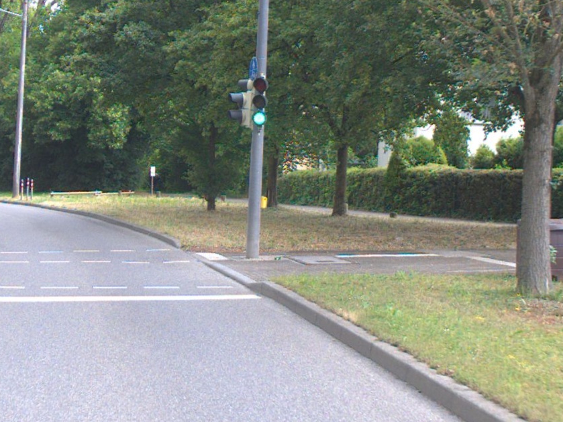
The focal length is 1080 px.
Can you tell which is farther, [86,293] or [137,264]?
[137,264]

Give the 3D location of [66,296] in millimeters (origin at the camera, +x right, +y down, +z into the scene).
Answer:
(-2696, 1030, 13452)

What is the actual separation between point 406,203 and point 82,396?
1258 inches

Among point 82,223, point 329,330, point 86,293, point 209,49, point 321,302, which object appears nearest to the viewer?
point 329,330

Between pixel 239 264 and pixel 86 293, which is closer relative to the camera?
pixel 86 293

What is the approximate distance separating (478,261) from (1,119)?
176 feet

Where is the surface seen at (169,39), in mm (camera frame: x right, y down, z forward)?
(-3214, -4678, 30784)

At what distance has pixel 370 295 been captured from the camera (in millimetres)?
12211

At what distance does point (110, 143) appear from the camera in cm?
5711

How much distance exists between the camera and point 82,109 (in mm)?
61452

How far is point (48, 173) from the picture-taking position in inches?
2594

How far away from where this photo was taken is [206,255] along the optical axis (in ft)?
66.3

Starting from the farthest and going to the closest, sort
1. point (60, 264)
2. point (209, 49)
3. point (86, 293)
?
point (209, 49)
point (60, 264)
point (86, 293)

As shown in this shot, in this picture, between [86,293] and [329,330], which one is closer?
[329,330]

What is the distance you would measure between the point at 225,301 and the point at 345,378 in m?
4.67

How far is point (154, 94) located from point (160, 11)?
219 cm

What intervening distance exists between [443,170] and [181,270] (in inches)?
800

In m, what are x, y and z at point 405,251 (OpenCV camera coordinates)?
(2.38, 0.73, 21.15)

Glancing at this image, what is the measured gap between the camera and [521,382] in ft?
23.4

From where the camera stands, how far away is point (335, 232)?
23.7 meters

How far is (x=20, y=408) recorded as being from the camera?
7.07m

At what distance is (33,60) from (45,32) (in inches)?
272

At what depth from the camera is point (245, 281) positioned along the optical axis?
51.5ft
